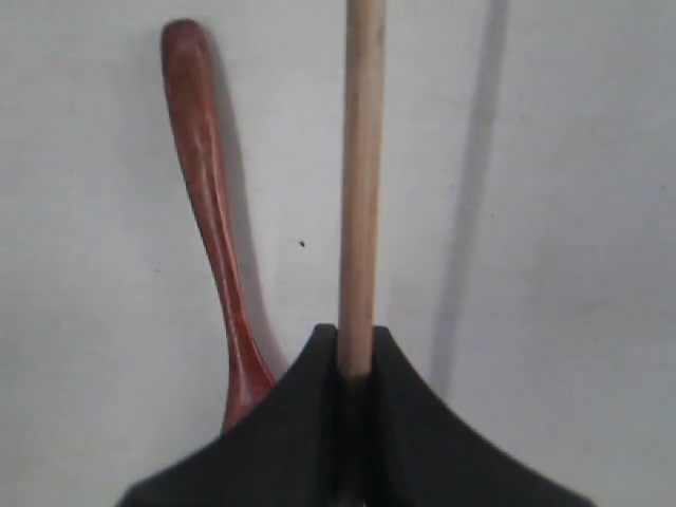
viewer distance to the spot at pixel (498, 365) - 16 cm.
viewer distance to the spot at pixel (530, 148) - 15 cm.
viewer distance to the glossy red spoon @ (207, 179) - 16 cm.
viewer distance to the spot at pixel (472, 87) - 15 cm.
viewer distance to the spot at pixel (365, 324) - 11 cm.
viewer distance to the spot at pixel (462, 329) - 16 cm.
